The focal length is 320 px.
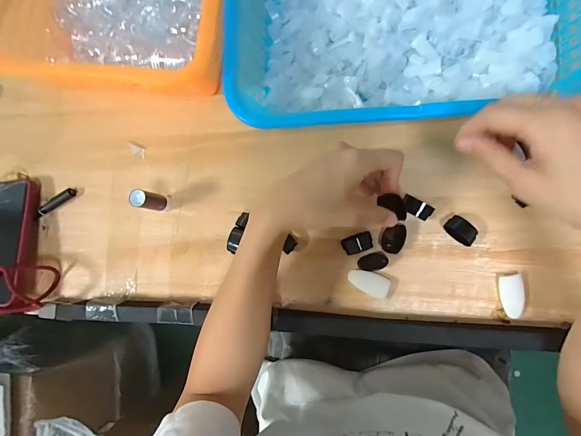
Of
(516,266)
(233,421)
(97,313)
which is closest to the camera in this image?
(233,421)

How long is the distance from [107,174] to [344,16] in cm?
36.7

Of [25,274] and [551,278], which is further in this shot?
[25,274]

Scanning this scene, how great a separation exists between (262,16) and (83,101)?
0.870 ft

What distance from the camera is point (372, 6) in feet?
1.216

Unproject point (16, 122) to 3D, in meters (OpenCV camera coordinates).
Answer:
(-0.397, -0.138, 0.457)

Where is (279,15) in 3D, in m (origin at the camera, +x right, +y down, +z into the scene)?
(-0.014, -0.252, 0.393)

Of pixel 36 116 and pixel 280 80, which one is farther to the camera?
pixel 36 116

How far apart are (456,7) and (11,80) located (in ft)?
1.951

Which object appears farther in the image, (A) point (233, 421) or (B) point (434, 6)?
(B) point (434, 6)

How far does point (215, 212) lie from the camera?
15.66 inches

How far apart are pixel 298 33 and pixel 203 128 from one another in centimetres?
16.5

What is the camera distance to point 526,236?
336mm

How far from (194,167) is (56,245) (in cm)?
22.7

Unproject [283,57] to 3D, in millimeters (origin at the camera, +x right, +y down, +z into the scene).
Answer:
(-8, -198, 388)

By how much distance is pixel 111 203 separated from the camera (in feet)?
1.396

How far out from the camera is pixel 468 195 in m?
0.348

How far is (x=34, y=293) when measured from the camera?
1.398 ft

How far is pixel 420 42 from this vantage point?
36.2 centimetres

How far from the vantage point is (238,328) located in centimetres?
30.3

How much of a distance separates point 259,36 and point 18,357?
83.1 centimetres

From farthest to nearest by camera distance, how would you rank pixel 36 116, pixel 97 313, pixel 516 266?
pixel 36 116
pixel 97 313
pixel 516 266

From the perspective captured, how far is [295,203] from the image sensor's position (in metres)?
0.266
